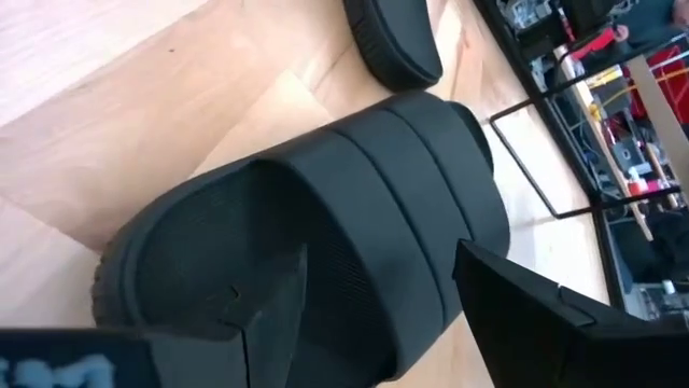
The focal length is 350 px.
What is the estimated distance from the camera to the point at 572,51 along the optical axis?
552 millimetres

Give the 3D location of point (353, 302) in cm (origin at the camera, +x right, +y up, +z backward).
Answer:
(0.3, -3.7, -11.7)

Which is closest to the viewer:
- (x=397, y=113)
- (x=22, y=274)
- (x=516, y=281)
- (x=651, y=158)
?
(x=516, y=281)

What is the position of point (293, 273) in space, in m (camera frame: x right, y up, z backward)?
(-0.013, -0.019, -0.084)

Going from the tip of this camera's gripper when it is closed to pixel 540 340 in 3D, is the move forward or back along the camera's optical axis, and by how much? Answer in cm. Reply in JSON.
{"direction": "back", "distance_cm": 4.5}

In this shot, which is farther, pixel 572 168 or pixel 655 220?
pixel 655 220

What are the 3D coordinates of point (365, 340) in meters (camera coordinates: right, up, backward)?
(0.007, -0.051, -0.120)

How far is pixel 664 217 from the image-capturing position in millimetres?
2576

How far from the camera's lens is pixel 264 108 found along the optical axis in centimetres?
17.4

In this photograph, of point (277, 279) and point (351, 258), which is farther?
point (351, 258)

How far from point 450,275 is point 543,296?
0.065 m

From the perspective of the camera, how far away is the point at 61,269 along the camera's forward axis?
3.96 inches

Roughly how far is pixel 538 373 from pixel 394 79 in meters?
0.219

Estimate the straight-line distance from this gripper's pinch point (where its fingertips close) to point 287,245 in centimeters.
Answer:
3.2

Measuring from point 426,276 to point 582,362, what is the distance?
0.071m

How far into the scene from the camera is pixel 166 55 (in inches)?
5.71

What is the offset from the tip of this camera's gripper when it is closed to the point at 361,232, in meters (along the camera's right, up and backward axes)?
(-0.006, 0.006, -0.005)

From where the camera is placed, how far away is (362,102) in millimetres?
236

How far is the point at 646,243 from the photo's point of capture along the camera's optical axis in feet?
8.321

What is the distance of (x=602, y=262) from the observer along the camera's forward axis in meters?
0.632

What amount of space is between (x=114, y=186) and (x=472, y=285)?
11.8cm

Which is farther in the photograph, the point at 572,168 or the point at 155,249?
the point at 572,168

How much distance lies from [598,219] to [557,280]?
0.386 m

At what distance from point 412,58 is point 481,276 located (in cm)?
20.1

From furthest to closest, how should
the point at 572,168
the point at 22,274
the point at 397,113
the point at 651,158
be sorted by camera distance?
the point at 651,158, the point at 572,168, the point at 397,113, the point at 22,274

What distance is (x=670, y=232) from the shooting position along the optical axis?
252.3 cm

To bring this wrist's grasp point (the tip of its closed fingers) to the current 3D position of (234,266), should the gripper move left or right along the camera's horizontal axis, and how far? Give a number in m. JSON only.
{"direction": "left", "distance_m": 0.048}
